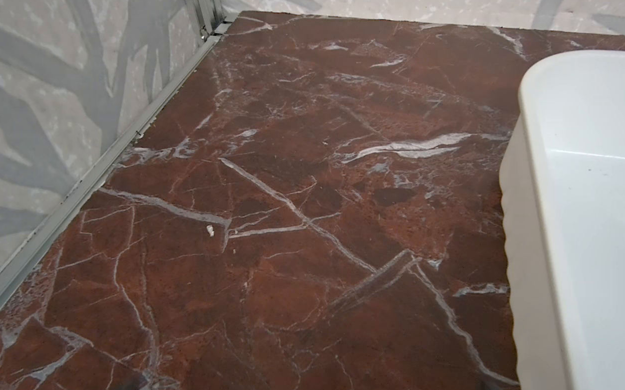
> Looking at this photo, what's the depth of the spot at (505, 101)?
28.0 cm.
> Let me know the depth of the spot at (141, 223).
22.2 cm.
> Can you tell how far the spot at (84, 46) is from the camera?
30.8 cm.
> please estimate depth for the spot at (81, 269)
20.2 cm.
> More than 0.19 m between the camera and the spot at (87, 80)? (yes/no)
Yes.
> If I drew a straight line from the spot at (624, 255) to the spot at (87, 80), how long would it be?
42.4 cm.
